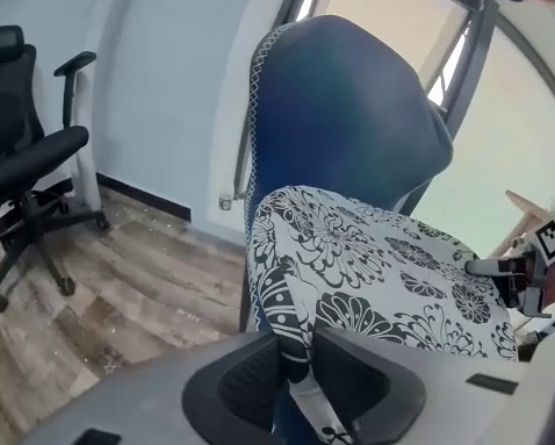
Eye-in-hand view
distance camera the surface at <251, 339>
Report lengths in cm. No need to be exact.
8cm
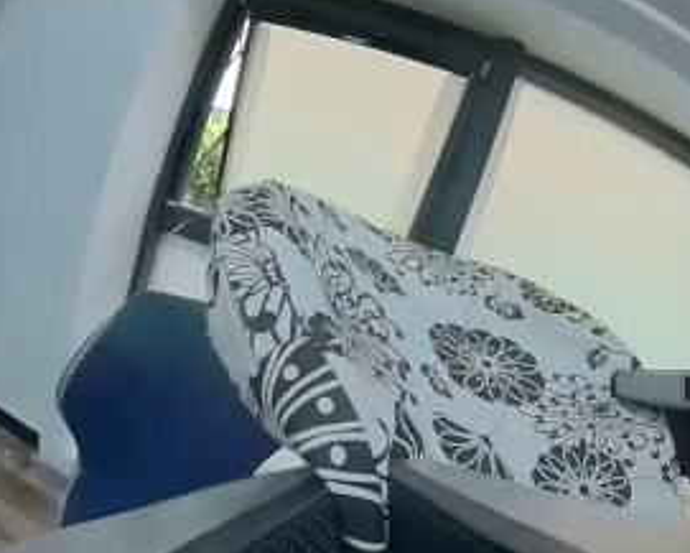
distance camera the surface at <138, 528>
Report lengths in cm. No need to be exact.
7cm
